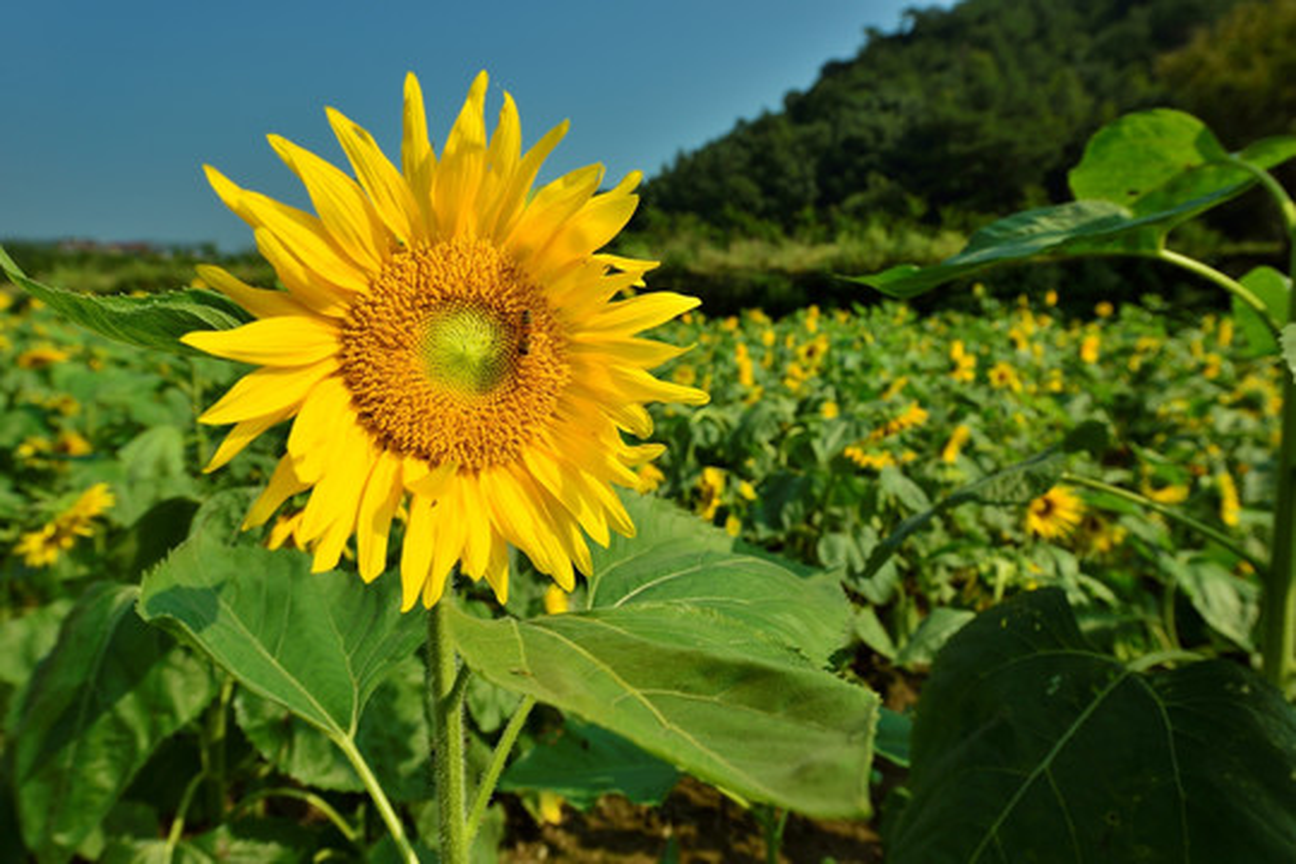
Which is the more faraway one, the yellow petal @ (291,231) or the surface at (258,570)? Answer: the surface at (258,570)
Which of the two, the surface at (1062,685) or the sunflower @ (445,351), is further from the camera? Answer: the surface at (1062,685)
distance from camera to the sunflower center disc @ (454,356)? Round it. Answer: 43 centimetres
